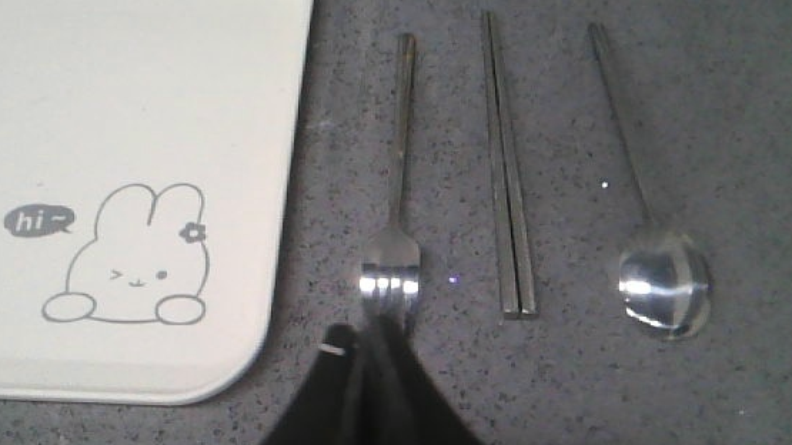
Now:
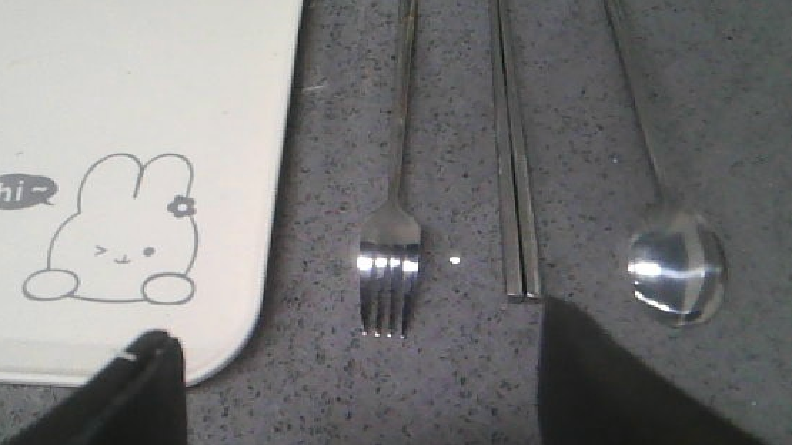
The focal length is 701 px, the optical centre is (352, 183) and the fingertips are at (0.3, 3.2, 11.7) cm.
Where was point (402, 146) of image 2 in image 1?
[402, 175]
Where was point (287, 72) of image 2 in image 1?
[292, 107]
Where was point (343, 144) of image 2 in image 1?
[346, 173]
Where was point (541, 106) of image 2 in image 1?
[533, 135]
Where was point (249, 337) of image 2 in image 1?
[257, 354]
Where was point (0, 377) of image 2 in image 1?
[20, 394]
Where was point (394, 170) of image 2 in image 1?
[394, 197]
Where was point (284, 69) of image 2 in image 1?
[290, 104]
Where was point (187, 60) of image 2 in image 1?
[198, 97]
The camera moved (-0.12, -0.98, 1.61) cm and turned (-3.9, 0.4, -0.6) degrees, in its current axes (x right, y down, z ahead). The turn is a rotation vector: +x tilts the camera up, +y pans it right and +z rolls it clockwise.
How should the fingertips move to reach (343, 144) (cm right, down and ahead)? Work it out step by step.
In image 1: (346, 173)
Lens distortion: small
With the camera's turn undone = (346, 173) rotated by (3.9, -0.4, 0.6) degrees = (341, 125)
Parallax in y = 125 - 144 = -19 px
Pixels from centre = 125 - 183 = -58 px
Depth = (focal length × move down - pixels from centre × move ahead) / parallax = (701 × (-0.98) - (-58) × 1.61) / (-19) = (-686.98 - (-93.38)) / (-19) = -593.6 / (-19) = 31.2 cm
Right of the camera = (x - centre x) × depth / focal length = (343 - 352) × 31.2 / 701 = -0.4 cm
Down from the camera = (y - centre y) × depth / focal length = (144 - 183) × 31.2 / 701 = -1.7 cm
From the fingertips = (right, down, depth) - fingertips = (-0.4, -1.7, 31.2) - (0.3, 3.2, 11.7) = (-0.7, -4.9, 19.5) cm
Between the fingers? no
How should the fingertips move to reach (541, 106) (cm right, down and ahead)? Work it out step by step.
In image 1: (533, 135)
Lens distortion: small
With the camera's turn undone = (533, 135) rotated by (3.9, -0.4, 0.6) degrees = (530, 89)
Parallax in y = 89 - 106 = -17 px
Pixels from centre = 89 - 183 = -94 px
Depth = (focal length × move down - pixels from centre × move ahead) / parallax = (701 × (-0.98) - (-94) × 1.61) / (-17) = (-686.98 - (-151.34)) / (-17) = -535.64 / (-17) = 31.5 cm
Right of the camera = (x - centre x) × depth / focal length = (541 - 352) × 31.5 / 701 = 8.5 cm
Down from the camera = (y - centre y) × depth / focal length = (106 - 183) × 31.5 / 701 = -3.5 cm
From the fingertips = (right, down, depth) - fingertips = (8.5, -3.5, 31.5) - (0.3, 3.2, 11.7) = (8.2, -6.7, 19.8) cm
Between the fingers? no
